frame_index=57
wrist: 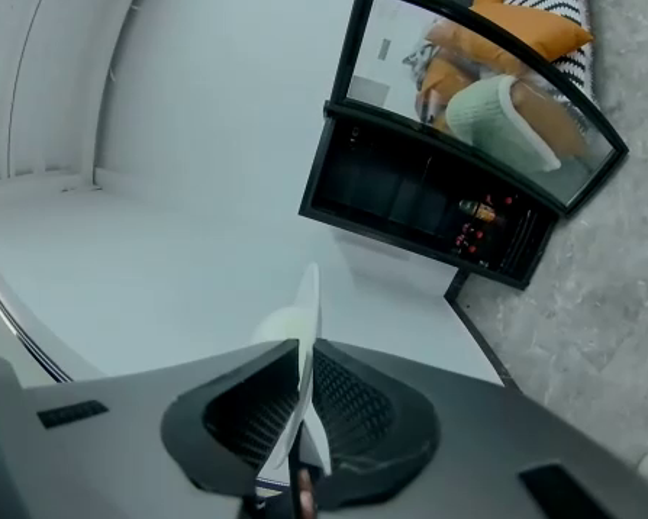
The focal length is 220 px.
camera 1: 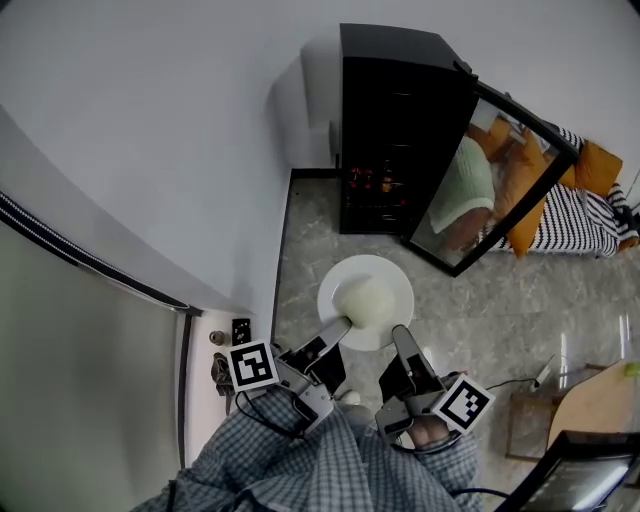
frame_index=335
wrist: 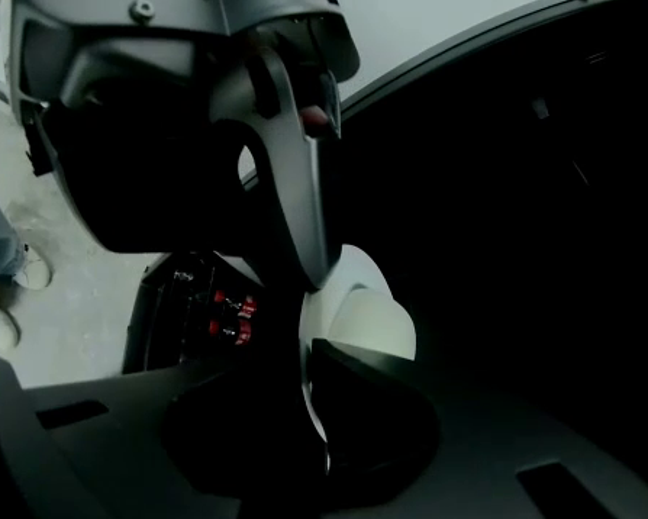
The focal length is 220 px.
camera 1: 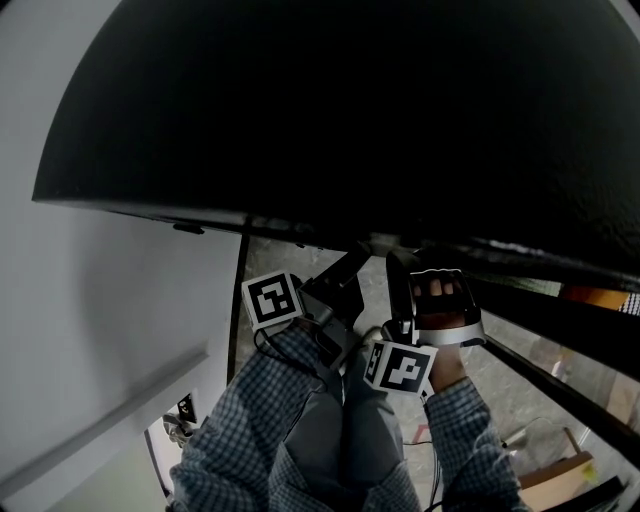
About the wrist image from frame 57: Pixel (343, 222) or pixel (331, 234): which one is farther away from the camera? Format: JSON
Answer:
{"value": "pixel (331, 234)"}
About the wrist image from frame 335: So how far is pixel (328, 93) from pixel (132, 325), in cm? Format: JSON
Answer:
{"value_cm": 73.0}
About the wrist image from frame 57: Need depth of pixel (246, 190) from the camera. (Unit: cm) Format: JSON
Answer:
{"value_cm": 111.7}
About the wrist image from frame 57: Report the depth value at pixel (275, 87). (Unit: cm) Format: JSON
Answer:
{"value_cm": 89.4}
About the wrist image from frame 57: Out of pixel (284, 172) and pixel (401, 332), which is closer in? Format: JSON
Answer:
{"value": "pixel (401, 332)"}
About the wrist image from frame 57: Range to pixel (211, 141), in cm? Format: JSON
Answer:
{"value_cm": 102.1}
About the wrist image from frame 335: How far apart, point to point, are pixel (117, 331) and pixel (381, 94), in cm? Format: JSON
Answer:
{"value_cm": 78.3}
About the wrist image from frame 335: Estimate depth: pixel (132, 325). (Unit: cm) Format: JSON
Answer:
{"value_cm": 48.9}
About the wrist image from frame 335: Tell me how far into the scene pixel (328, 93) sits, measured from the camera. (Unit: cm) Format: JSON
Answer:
{"value_cm": 9.3}
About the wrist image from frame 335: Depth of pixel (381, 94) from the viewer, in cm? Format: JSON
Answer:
{"value_cm": 13.1}
